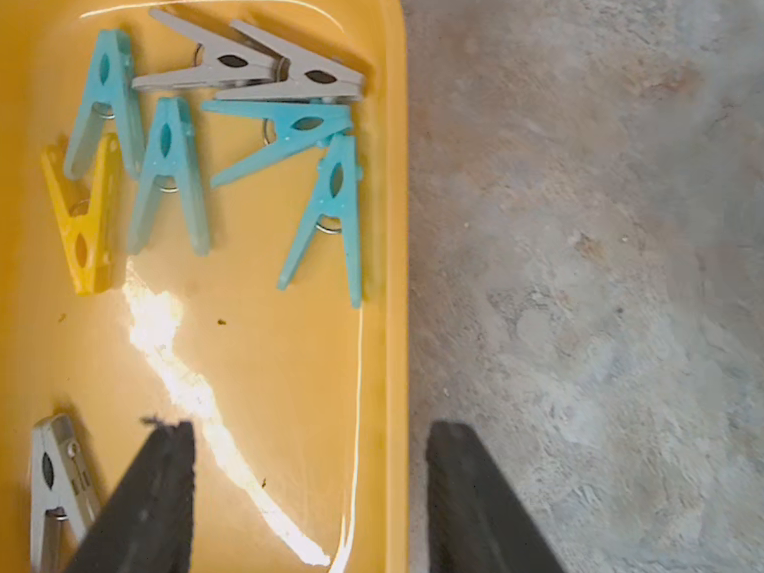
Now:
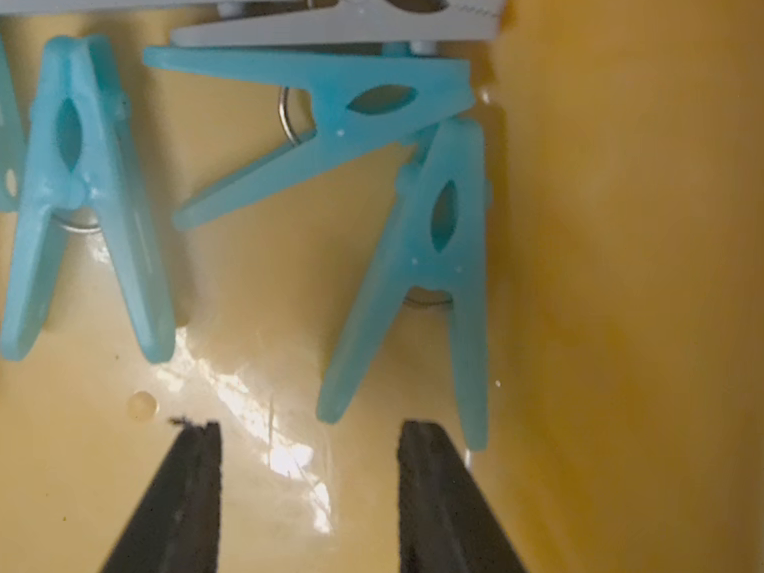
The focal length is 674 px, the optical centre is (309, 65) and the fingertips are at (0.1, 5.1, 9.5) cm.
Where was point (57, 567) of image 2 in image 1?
[138, 383]
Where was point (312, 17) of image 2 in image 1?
[276, 86]
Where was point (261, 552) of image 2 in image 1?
[246, 358]
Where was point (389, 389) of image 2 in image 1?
[309, 270]
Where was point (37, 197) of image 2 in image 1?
[148, 171]
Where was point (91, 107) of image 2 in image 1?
[176, 127]
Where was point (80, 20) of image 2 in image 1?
[173, 90]
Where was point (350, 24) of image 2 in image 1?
[293, 89]
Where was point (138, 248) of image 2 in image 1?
[193, 195]
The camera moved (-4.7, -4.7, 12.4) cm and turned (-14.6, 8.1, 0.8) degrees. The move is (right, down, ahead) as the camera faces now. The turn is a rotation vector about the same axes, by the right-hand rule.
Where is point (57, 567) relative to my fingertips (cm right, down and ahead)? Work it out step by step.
Same point in image 1: (138, 383)
Lens distortion: small
Corrected for the turn = (138, 383) rotated by (14.6, -8.1, -0.8) degrees = (54, 204)
Disparity in y = 204 - 567 = -363 px
Pixels from centre = 204 - 65 = 139 px
Depth = (focal length * move down - pixels from centre * move ahead) / disparity = (674 * (-4.7) - 139 * 12.4) / (-363) = (-3167.8 - 1723.6) / (-363) = -4891.4 / (-363) = 13.5 cm
Right of the camera ≈ -5.0 cm
Down from the camera ≈ 9.4 cm
From the fingertips = (right, down, depth) - fingertips = (-5.0, 9.4, 13.5) - (0.1, 5.1, 9.5) = (-5.1, 4.3, 4.0) cm
If I closed now, would that point be between the fingertips? no
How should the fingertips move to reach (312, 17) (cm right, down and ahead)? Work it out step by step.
Same point in image 1: (276, 86)
Lens distortion: small
Corrected for the turn = (276, 86) rotated by (14.6, -8.1, -0.8) degrees = (176, -89)
Disparity in x = 176 - 312 = -136 px
Pixels from centre = 176 - 309 = -133 px
Depth = (focal length * move right - pixels from centre * move ahead) / disparity = (674 * (-4.7) - (-133) * 12.4) / (-136) = (-3167.8 - (-1649.2)) / (-136) = -1518.6 / (-136) = 11.2 cm
Right of the camera = (x - centre x) * depth / focal length = (312 - 309) * 11.2 / 674 = 0.0 cm
Down from the camera = (y - centre y) * depth / focal length = (17 - 65) * 11.2 / 674 = -0.8 cm
From the fingertips = (right, down, depth) - fingertips = (0.0, -0.8, 11.2) - (0.1, 5.1, 9.5) = (-0.1, -5.9, 1.7) cm
If I closed now, would that point be between the fingertips? no
